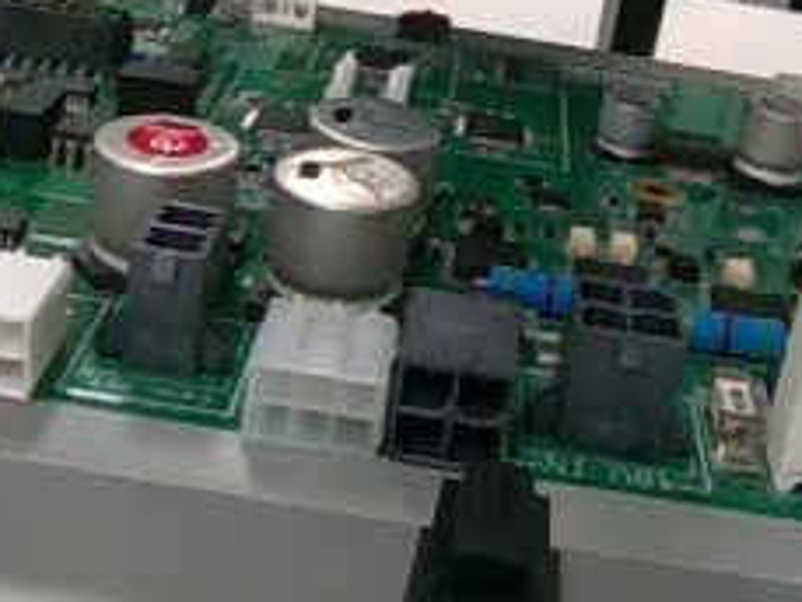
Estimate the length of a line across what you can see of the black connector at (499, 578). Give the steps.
Actual size ≈ 1.3 cm
Opposite edges: (410, 576), (557, 580)
Size in the image = √((557 − 410)² + (580 − 576)²) = 147 px
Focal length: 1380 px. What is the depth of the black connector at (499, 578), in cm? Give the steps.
Distance from the camera = focal length × actual size / size in the image = 1380 × 1.3 / 147 = 12.2 cm
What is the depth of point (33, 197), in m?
0.190
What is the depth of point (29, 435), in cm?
13.9
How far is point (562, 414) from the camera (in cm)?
14.9
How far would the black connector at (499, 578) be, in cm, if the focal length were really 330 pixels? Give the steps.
Distance from the camera = focal length × actual size / size in the image = 330 × 1.3 / 147 = 2.9 cm
